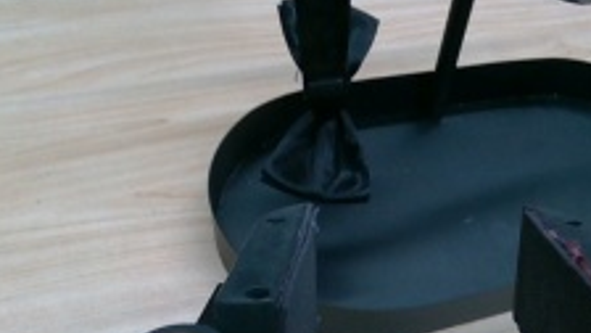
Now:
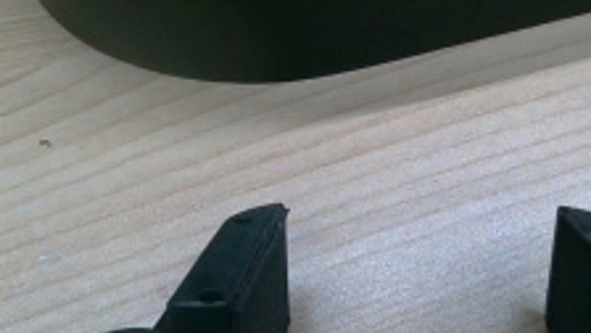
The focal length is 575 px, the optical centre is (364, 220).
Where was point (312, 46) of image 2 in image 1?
[394, 331]
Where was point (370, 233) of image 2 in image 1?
out of view
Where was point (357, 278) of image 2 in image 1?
out of view
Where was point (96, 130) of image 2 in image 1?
out of view
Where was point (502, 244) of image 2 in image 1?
out of view
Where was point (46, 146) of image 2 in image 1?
out of view
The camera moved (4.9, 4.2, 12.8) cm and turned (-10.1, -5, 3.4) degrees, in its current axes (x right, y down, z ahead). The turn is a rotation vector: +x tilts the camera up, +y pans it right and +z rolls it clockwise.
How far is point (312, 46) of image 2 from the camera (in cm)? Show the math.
In image 1: (394, 331)
Lens distortion: small
Without the rotation = (394, 331) rotated by (10.1, 5, -3.4) degrees = (447, 225)
Shift in y = 225 - 46 = 179 px
Pixels from centre = 225 - 220 = 5 px
Depth = (focal length * move down - pixels from centre * move ahead) / shift = (575 * 4.2 - 5 * 12.8) / 179 = (2415 - 64) / 179 = 2351 / 179 = 13.1 cm
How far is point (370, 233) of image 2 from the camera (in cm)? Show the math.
In image 1: out of view, so can't triangulate
Depth by eye ≈ 11.8 cm
